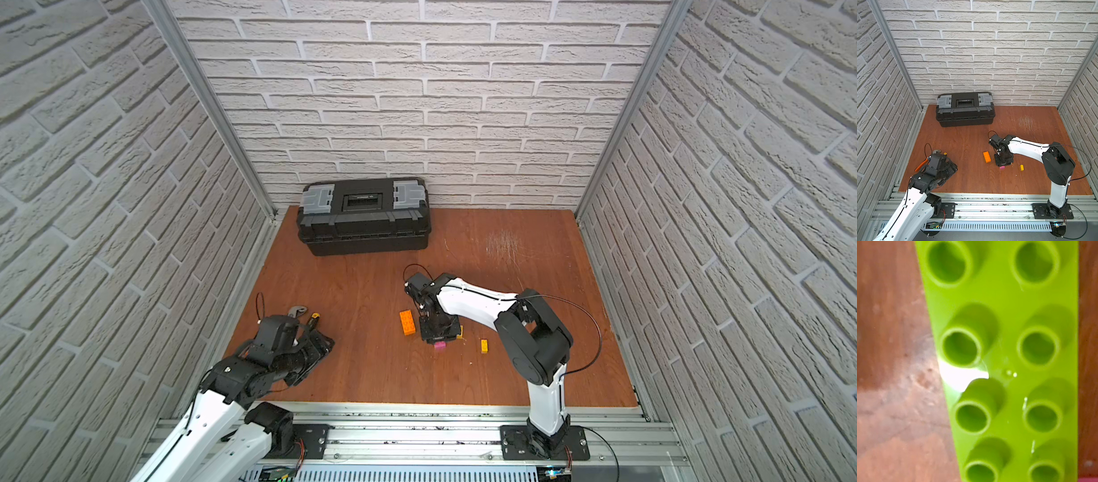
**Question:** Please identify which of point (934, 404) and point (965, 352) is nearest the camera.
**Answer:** point (965, 352)

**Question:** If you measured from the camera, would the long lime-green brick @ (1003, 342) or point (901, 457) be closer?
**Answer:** the long lime-green brick @ (1003, 342)

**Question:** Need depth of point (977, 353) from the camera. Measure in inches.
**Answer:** 2.9 in

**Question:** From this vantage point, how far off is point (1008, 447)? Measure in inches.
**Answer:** 3.3 in

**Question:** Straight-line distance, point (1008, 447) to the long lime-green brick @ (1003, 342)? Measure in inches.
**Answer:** 1.0 in

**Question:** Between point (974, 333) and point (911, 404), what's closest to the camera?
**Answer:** point (974, 333)

